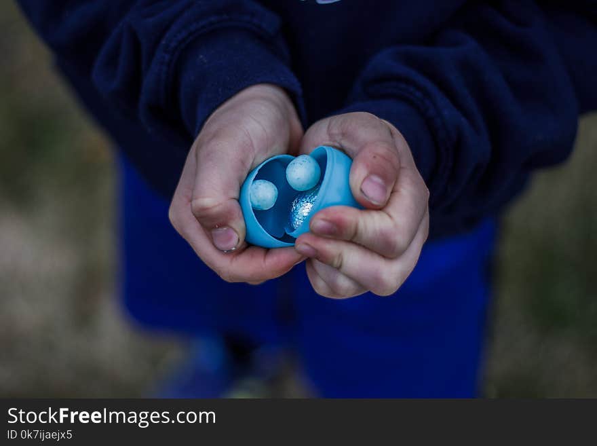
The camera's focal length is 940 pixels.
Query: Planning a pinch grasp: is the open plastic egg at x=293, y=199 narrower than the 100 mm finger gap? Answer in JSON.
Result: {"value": true}
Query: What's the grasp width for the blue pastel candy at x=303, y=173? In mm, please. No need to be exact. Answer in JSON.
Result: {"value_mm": 20}
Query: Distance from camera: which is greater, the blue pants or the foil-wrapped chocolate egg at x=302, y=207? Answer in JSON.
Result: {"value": "blue pants"}
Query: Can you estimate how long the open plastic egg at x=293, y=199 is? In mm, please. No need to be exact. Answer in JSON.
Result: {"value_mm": 71}
